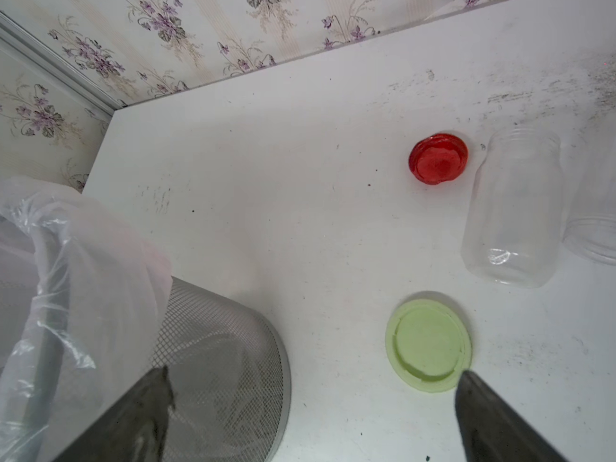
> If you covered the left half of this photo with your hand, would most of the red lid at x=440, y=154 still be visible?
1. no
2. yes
2.
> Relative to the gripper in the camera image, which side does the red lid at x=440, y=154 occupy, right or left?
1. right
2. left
1.
